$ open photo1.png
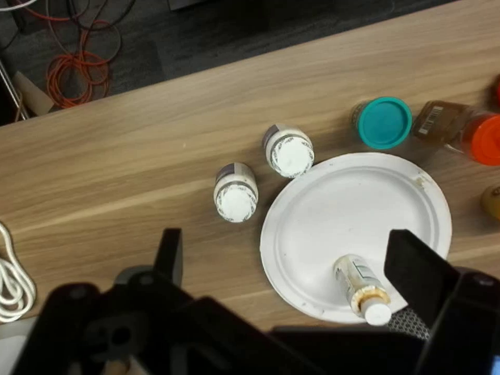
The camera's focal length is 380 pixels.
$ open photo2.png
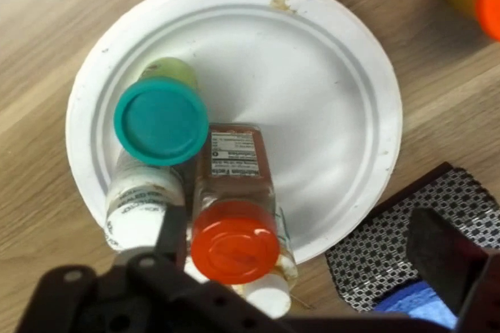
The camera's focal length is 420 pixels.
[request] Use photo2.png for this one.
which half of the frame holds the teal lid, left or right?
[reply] left
